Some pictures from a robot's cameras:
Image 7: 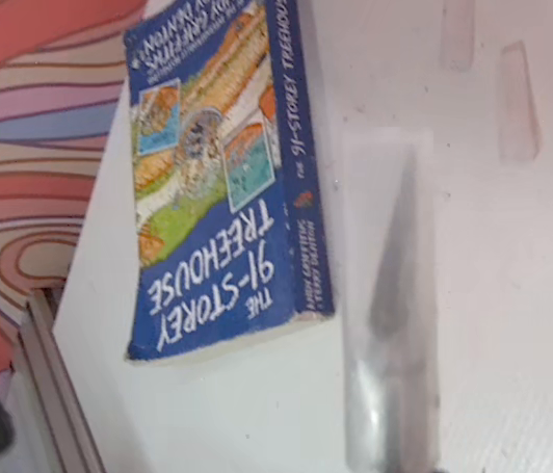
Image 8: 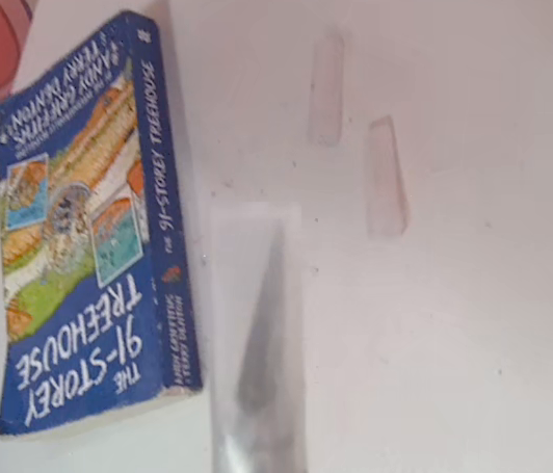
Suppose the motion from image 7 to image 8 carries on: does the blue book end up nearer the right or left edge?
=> left
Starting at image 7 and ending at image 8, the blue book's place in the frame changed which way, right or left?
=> left
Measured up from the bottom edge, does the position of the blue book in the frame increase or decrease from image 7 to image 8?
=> decrease
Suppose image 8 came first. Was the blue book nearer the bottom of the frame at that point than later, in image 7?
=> yes
